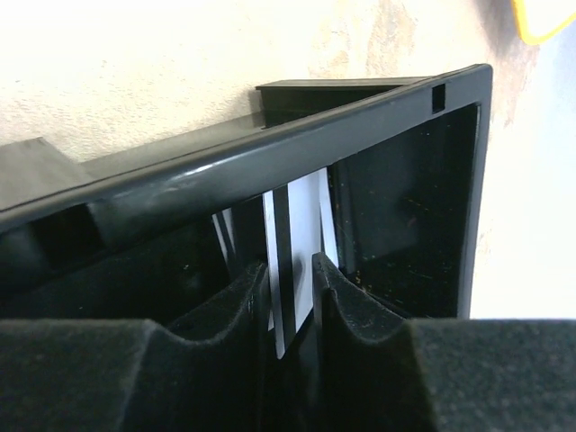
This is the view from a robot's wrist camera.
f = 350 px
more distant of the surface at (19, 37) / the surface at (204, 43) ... The surface at (204, 43).
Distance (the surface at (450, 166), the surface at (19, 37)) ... 136mm.
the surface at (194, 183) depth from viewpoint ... 53mm.
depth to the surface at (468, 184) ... 123mm.
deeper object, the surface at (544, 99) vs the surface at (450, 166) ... The surface at (544, 99).
